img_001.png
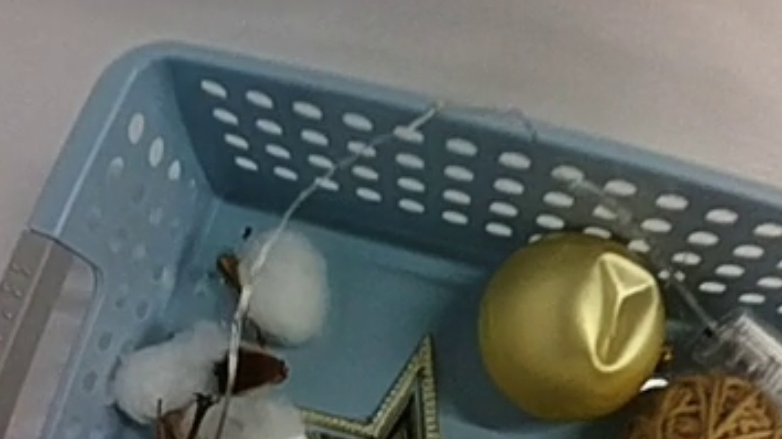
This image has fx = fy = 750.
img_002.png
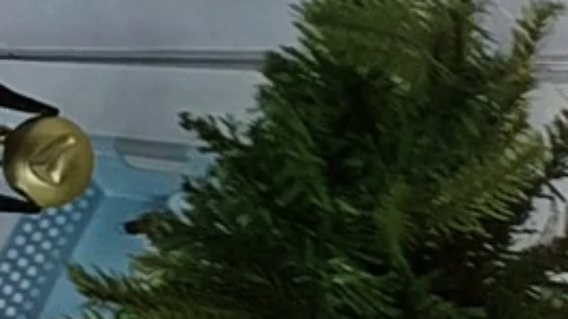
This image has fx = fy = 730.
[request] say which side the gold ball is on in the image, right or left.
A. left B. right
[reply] A.
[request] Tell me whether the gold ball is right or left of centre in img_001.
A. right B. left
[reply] A.
